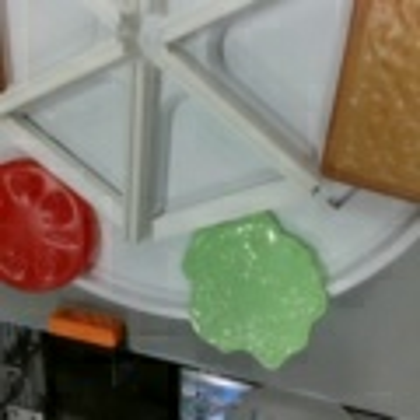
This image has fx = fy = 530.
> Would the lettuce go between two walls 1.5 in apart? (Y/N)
N
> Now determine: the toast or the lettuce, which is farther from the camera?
The lettuce lies farther out.
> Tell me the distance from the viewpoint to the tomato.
Close to 10.6 in.
